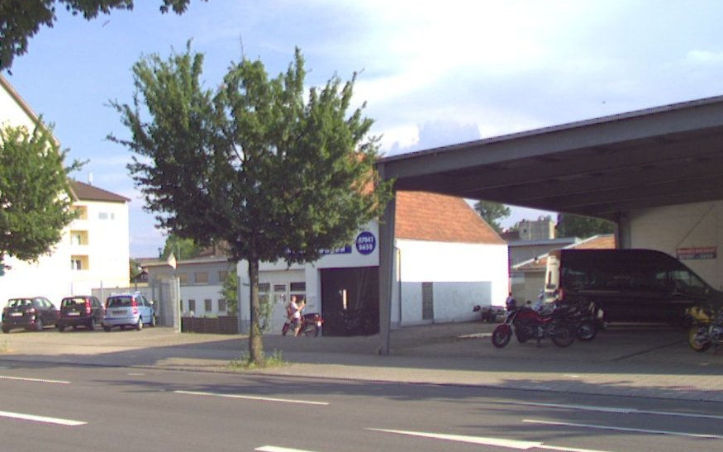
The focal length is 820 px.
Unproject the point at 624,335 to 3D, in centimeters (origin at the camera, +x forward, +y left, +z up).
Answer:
(2752, -812, -342)

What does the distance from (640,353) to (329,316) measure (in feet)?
62.3

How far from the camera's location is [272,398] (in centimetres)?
1318

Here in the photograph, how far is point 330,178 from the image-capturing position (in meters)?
17.8

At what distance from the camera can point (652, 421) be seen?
1055 cm

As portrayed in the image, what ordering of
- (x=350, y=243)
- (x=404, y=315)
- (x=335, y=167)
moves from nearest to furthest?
(x=335, y=167) < (x=350, y=243) < (x=404, y=315)

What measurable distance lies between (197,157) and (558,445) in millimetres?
11930

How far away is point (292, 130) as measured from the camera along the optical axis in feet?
61.1

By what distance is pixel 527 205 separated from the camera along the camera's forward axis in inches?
1152

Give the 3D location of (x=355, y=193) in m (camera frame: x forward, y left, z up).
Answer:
(19.78, 0.19, 0.72)

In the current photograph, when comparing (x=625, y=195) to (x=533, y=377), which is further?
(x=625, y=195)

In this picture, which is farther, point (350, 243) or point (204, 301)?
point (204, 301)

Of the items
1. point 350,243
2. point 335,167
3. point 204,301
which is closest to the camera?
point 335,167

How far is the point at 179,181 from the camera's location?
19.4 metres

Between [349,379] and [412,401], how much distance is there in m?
3.42

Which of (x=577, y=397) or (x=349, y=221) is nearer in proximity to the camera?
(x=577, y=397)

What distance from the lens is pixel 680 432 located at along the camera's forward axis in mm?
9665

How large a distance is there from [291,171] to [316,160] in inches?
24.6

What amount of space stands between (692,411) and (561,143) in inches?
334

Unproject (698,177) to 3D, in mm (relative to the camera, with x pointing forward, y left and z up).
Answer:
(25193, -9259, 1237)

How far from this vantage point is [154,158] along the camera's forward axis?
1955 cm

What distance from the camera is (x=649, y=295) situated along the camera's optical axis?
28534 mm

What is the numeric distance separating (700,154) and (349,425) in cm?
1442
